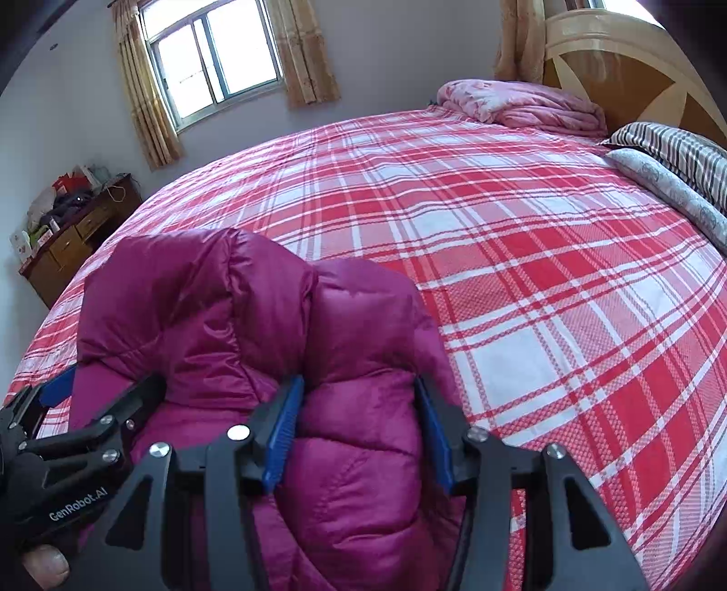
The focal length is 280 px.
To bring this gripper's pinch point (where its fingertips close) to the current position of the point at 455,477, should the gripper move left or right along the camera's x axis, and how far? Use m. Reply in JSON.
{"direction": "right", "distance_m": 0.026}

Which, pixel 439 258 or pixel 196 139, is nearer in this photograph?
pixel 439 258

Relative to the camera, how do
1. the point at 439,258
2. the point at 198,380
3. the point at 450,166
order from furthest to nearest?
the point at 450,166 → the point at 439,258 → the point at 198,380

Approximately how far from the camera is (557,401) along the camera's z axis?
11.2 cm

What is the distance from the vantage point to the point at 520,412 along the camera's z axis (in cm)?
11.6

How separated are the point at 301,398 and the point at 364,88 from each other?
2.088 m

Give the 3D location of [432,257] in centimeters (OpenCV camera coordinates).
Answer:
(6.4, -4.4, 21.8)

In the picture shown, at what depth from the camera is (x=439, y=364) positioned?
0.113 meters

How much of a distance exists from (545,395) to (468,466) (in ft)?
0.285

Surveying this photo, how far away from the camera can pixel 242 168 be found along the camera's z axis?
0.680m

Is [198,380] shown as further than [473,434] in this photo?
Yes

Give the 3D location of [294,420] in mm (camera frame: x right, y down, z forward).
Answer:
(-22, 40, 96)

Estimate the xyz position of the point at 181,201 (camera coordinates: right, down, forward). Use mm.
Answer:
(-484, -307, 623)

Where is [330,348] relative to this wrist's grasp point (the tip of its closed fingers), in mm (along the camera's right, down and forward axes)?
(-11, -22, -21)

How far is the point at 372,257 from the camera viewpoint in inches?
9.12

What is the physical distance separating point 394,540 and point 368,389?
56 mm

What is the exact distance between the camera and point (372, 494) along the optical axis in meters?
0.075

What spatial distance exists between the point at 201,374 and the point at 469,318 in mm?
155

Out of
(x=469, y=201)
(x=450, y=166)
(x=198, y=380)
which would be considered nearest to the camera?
(x=198, y=380)

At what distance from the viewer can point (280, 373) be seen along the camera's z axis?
11.1 cm

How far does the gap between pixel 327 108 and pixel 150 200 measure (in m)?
1.354

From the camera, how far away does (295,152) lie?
0.657m

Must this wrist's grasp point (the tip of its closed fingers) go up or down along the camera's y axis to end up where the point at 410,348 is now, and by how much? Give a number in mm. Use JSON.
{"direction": "up", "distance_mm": 21}

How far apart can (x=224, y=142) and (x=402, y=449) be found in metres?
2.295

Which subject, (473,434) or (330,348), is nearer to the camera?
(473,434)

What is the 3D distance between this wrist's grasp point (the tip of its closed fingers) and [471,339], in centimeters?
7.7

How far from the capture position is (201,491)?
61 millimetres
